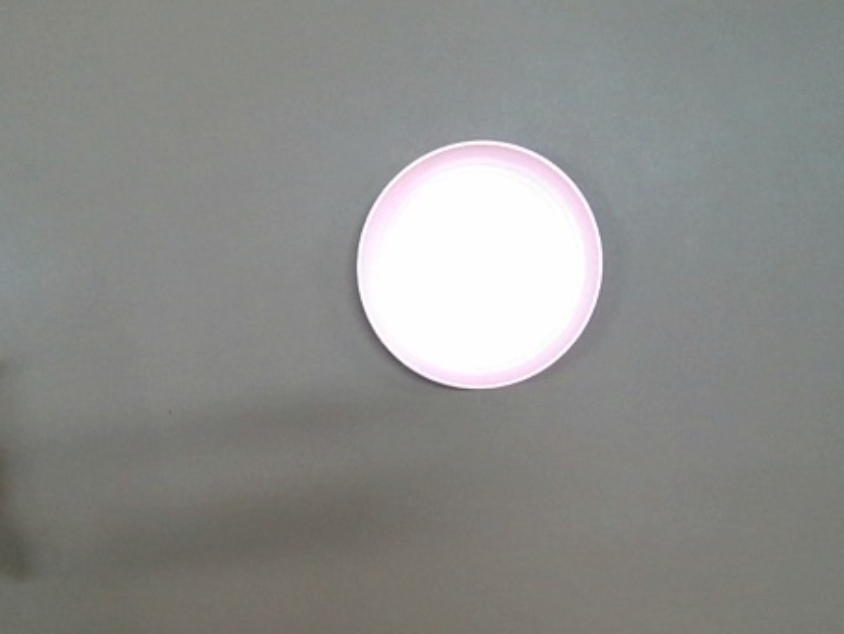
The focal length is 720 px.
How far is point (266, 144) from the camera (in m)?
0.589
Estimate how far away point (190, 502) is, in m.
0.644
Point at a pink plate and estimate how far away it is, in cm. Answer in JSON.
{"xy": [482, 257], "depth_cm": 59.1}
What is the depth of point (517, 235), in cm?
58.7
